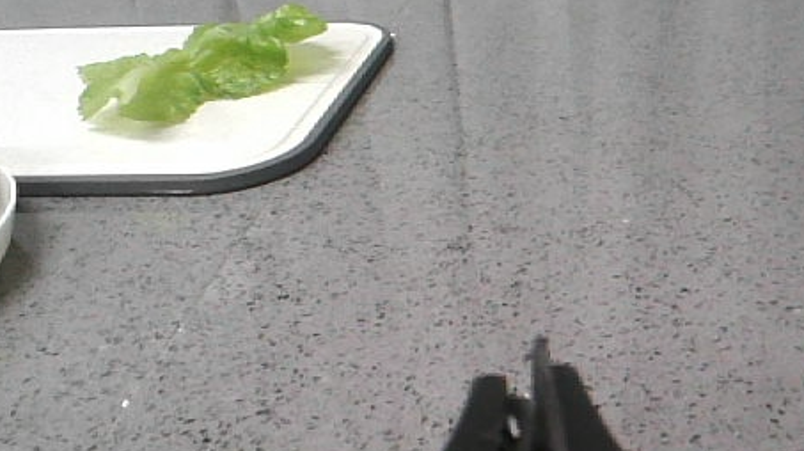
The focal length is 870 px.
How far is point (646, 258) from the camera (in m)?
0.311
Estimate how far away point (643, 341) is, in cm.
26.8
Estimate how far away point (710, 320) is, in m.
0.276
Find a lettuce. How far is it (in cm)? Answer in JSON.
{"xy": [235, 59], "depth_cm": 47.3}
